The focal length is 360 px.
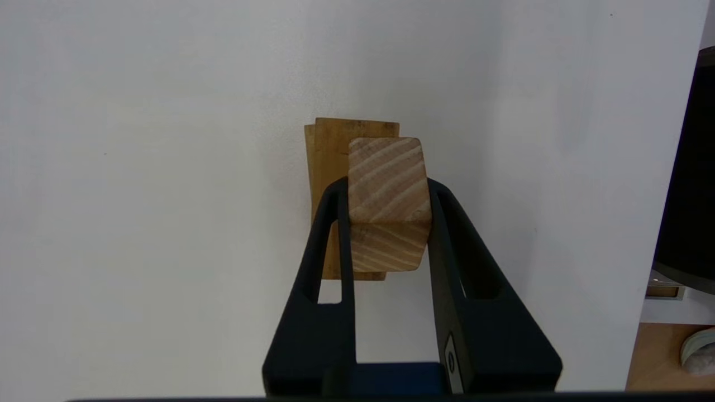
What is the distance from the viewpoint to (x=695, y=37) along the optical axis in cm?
16.2

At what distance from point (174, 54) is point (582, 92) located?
0.602ft

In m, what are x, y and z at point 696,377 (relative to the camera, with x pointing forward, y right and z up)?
(1.055, 0.982, -0.504)

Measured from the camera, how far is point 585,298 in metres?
0.190

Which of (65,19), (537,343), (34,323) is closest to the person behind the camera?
(537,343)

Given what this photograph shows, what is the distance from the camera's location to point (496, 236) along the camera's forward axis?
180mm

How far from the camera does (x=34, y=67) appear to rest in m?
0.153

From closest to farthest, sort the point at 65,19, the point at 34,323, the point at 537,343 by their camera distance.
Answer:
the point at 537,343 → the point at 65,19 → the point at 34,323

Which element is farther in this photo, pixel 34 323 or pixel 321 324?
pixel 34 323

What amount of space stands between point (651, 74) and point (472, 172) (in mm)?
93

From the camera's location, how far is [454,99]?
0.163 meters

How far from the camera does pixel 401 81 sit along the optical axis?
0.527 feet

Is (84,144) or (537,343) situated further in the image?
(84,144)

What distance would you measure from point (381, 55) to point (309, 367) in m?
0.134

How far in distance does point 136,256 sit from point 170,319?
37 mm

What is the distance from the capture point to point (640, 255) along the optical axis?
0.608 ft

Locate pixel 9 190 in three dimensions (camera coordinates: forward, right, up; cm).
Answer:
(16.5, -16.4, 0.7)

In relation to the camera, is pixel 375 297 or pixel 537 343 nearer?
pixel 537 343

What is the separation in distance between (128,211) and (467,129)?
0.164 metres

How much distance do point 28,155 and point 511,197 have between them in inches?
8.87

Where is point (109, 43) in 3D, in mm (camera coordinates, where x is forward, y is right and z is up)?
(152, -108, 69)

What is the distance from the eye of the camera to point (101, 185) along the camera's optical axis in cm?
16.6

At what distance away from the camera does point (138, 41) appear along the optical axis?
0.152 metres
